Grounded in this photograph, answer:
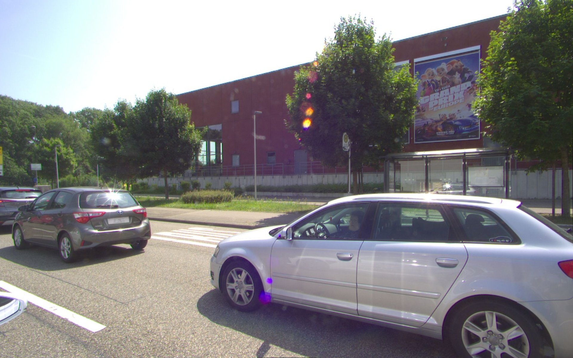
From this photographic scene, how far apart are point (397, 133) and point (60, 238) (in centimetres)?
1336

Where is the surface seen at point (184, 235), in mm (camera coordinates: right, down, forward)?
(-3293, 1568, 9437)

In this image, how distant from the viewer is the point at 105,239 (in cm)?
602

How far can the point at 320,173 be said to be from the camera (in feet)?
90.2

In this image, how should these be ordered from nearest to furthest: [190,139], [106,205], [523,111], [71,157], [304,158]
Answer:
[106,205]
[523,111]
[190,139]
[304,158]
[71,157]

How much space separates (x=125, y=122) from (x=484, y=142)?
28099 millimetres

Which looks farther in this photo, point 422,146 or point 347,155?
point 422,146

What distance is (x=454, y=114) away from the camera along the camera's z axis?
2169 cm

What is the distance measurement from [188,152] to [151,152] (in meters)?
2.61

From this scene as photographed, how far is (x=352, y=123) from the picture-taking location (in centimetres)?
1209

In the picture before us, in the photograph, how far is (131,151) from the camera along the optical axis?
20.7m

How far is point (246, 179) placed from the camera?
29.9m

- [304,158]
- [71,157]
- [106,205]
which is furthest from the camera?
[71,157]

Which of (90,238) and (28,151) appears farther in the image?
(28,151)

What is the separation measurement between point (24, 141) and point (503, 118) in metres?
96.5

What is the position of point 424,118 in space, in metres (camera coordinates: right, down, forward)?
(10.68, -4.94, 22.74)

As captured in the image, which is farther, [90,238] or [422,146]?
[422,146]

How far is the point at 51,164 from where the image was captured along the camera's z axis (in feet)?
134

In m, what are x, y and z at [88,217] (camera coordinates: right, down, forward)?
(-4.06, 0.66, 5.98)

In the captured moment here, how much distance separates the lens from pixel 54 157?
4013cm

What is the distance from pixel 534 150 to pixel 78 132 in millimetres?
92901

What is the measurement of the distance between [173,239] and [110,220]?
8.29 ft

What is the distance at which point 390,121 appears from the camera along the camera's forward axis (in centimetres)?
1158
